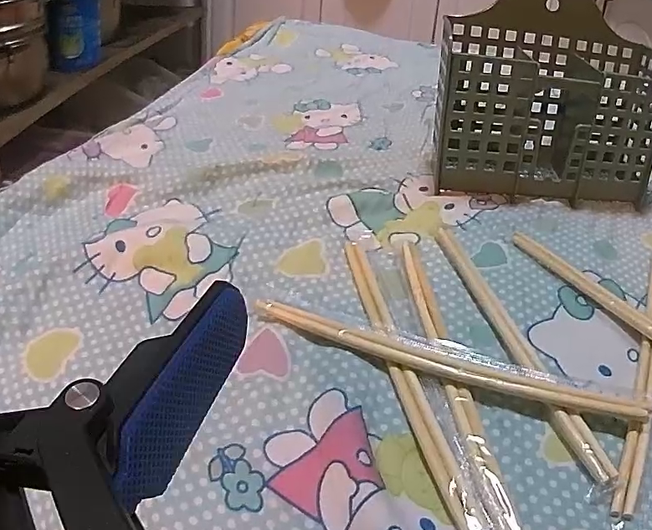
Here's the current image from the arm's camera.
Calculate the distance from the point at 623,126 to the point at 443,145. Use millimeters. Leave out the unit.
136

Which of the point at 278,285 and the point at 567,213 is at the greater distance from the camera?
point at 567,213

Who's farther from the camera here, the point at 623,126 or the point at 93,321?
point at 623,126

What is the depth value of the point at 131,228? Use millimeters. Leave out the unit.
316

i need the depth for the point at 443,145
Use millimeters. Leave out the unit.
348

